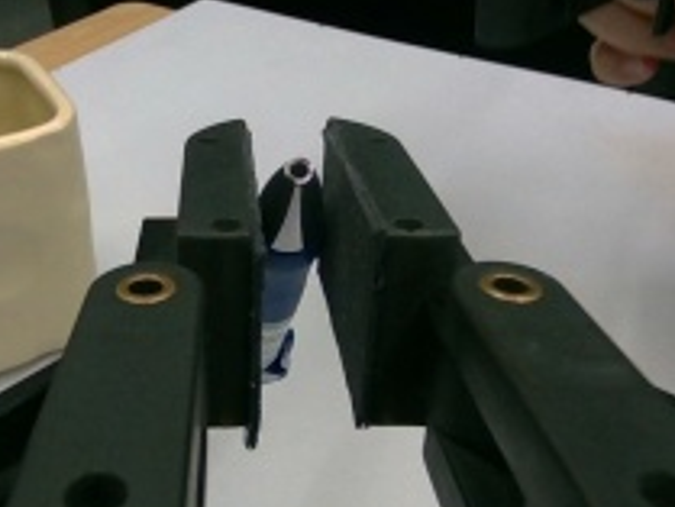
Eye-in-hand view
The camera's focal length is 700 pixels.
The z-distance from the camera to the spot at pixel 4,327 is 25.7 cm.
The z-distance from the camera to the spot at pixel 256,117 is 47.5 cm.
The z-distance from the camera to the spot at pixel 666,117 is 51.6 cm.
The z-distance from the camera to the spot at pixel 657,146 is 47.9 cm.
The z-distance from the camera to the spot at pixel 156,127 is 45.4 cm.
